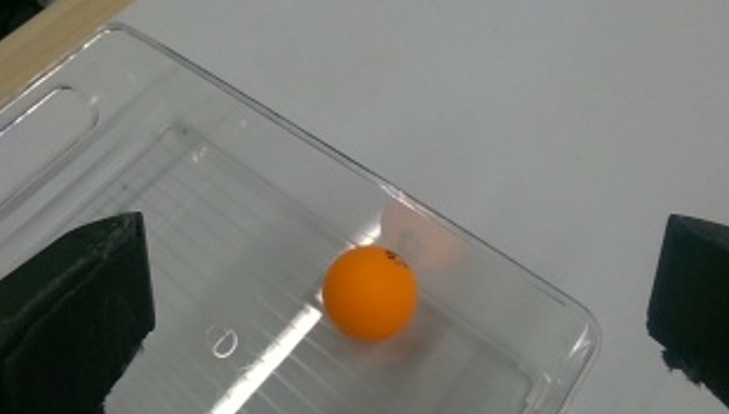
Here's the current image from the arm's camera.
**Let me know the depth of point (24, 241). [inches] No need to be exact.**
Looks like 11 in.

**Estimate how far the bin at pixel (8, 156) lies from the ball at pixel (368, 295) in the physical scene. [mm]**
It comes to 193 mm.

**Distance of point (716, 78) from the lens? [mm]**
Roughly 291 mm.

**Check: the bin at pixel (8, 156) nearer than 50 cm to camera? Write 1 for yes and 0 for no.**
1

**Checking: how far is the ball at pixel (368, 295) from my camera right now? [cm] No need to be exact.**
21 cm, roughly.

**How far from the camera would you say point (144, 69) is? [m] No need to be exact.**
Maybe 0.27 m.

